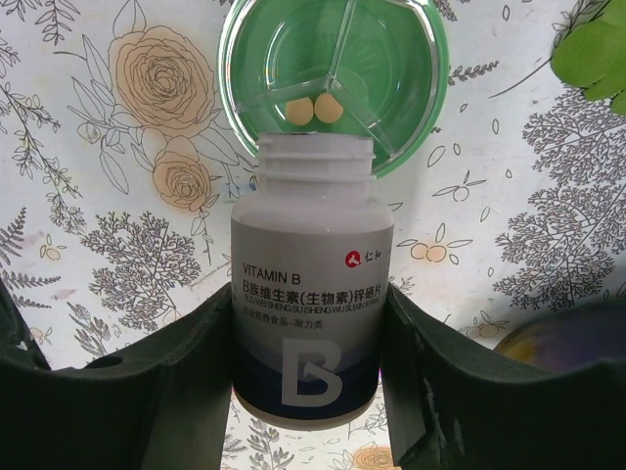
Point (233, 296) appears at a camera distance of 11.7 cm.
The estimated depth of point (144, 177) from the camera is 16.7 cm.
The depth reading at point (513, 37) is 12.5 cm.
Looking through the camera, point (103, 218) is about 18.2 cm away.
